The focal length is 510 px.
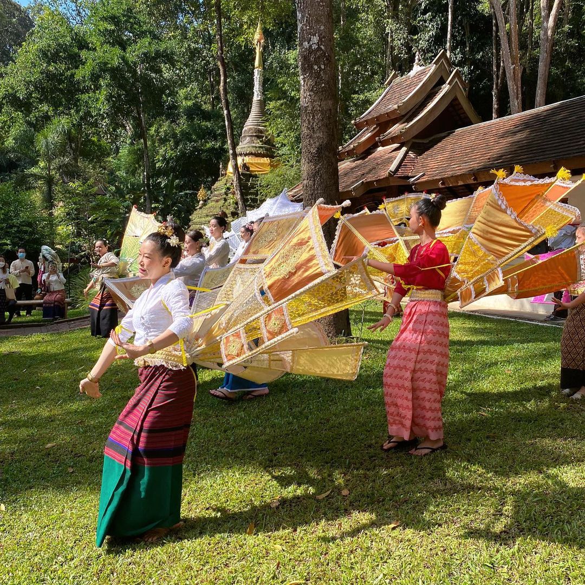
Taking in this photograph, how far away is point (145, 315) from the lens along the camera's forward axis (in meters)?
3.00

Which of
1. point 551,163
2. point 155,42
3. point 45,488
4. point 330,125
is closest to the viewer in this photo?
point 45,488

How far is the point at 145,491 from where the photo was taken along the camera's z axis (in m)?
2.94

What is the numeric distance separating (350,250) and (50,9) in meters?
25.8

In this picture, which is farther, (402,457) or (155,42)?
(155,42)

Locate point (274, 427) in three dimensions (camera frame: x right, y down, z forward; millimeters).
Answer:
(-166, 1266, 4762)

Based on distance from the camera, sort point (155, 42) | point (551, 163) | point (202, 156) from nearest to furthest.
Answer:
point (551, 163)
point (155, 42)
point (202, 156)

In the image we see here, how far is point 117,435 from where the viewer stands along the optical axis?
3.03 metres

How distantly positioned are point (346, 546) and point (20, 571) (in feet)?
6.12

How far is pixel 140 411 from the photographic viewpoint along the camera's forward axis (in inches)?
118

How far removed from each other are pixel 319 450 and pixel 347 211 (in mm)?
11622

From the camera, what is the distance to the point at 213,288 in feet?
13.0

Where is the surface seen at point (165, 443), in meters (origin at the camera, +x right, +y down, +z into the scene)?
(-0.75, 0.89, 2.99)

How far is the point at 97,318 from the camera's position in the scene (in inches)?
307

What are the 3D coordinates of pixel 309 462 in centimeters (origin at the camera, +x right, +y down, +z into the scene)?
(14, 135, 402)

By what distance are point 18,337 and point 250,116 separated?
59.6 ft

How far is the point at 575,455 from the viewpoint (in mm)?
3787

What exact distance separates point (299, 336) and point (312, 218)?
85cm

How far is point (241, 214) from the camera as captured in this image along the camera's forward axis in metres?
15.2

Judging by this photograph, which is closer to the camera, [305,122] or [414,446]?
[414,446]

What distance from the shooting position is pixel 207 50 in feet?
106

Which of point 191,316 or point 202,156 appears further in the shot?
point 202,156

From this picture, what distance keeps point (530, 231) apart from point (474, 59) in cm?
2058
